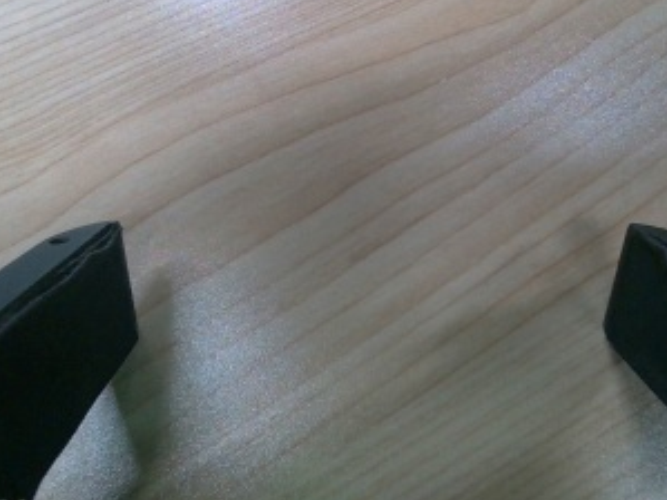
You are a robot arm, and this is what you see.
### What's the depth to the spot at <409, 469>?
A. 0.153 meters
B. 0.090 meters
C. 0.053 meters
B

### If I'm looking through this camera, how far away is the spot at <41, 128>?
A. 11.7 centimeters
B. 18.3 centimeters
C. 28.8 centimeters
A

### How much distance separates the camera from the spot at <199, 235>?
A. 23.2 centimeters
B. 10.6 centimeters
B

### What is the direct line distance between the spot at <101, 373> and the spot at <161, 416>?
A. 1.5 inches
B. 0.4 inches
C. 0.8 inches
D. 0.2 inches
C

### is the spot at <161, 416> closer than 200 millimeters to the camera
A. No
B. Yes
B

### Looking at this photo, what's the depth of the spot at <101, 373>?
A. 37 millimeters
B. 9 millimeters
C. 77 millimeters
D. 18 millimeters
C

